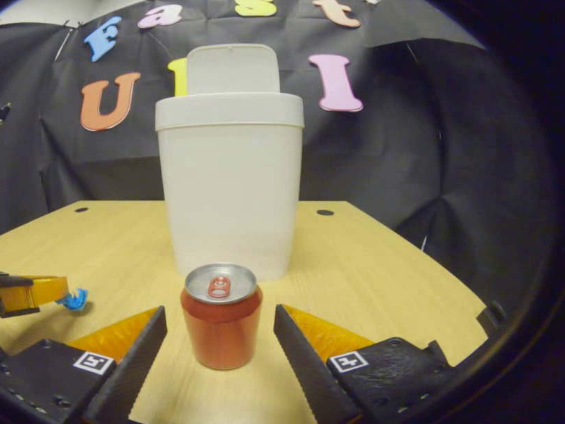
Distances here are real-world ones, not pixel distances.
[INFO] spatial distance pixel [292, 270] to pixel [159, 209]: 511 mm.
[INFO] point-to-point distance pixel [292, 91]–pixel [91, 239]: 831 mm.
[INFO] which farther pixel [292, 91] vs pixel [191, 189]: Pixel [292, 91].
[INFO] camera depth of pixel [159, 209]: 636 mm.
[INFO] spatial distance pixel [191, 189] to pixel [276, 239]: 141 mm.
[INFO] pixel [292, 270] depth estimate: 360 mm.
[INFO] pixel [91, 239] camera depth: 376 mm.
